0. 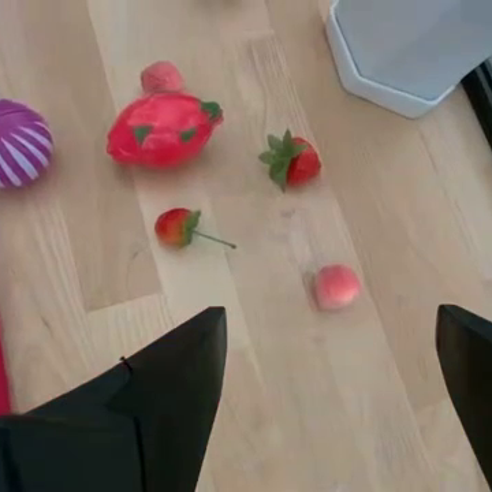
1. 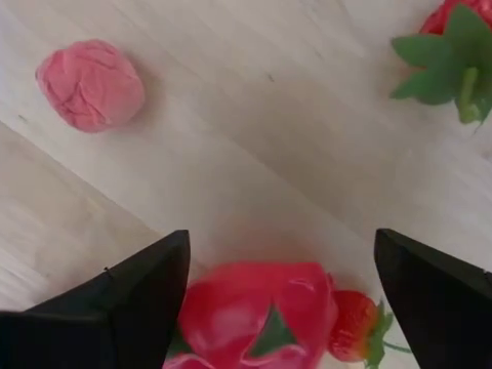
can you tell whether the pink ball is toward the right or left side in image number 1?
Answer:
left
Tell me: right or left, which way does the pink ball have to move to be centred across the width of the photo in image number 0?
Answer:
left
